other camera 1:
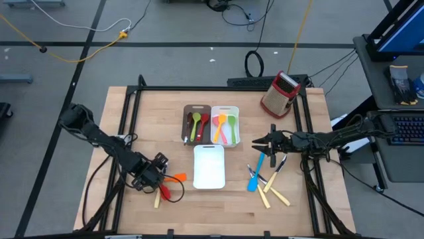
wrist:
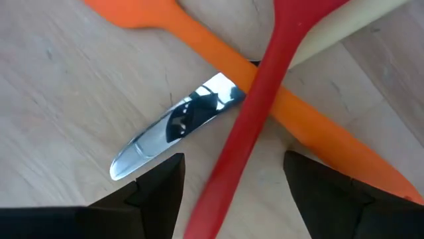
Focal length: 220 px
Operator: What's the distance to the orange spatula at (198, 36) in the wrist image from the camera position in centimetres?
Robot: 9.0 cm
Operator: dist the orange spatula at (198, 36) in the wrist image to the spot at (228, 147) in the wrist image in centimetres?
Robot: 5.0 cm
